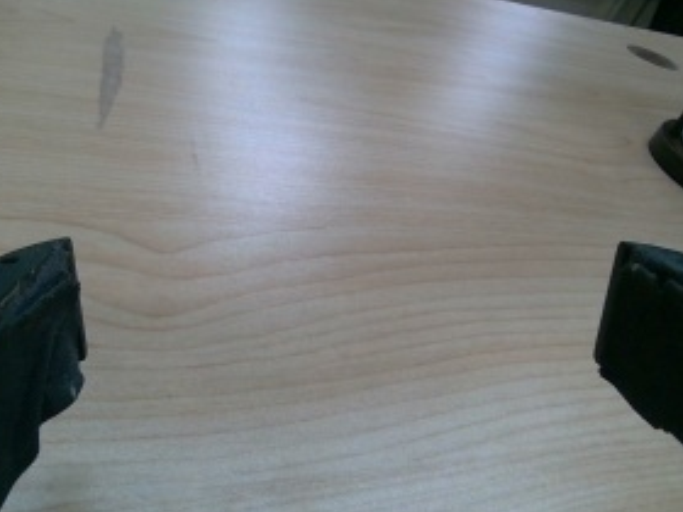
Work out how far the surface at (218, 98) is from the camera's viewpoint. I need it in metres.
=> Maybe 0.234 m.
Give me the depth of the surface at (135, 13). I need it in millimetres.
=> 273 mm, roughly.
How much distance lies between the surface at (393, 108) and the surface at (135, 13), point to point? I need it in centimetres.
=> Estimated: 14.8 cm.
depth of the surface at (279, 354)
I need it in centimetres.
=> Roughly 14.5 cm.
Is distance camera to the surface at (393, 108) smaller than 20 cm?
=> Nope
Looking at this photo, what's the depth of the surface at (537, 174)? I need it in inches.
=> Looks like 10.7 in.
